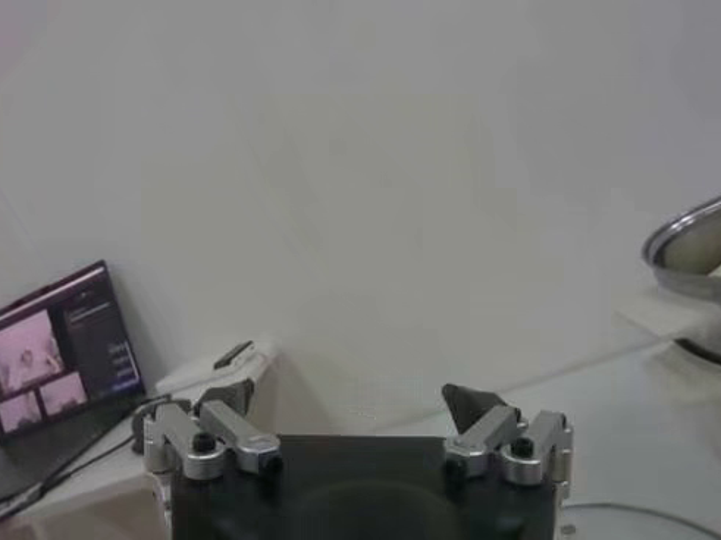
Prompt: Tell me how far into the scene the open laptop at column 43, row 385 sits, measured from the camera.
Response: 85.3 cm

Prompt: distance from the point at column 580, row 308 to the open laptop at column 43, row 385?
Response: 93.3 cm

Prompt: How far apart are the point at column 143, row 389 and the point at column 420, row 311 in real space, point to point?
Response: 49.6 cm

Prompt: Compute the norm of the vector from the point at column 292, row 181 to the point at column 22, row 278.
Response: 56.0 cm

Prompt: Could you check if the point at column 119, row 264 is closer to the camera than 200 cm?
Response: Yep

Prompt: If you stretched a string from the point at column 129, row 209 straight to the point at column 119, row 264, how long would it be?
Response: 10.3 cm

Prompt: Need depth of the point at column 292, row 181 from the camera.
Response: 75.6 cm

Prompt: Please report the distance between the lens and the point at column 143, row 389.
Response: 81.7 cm

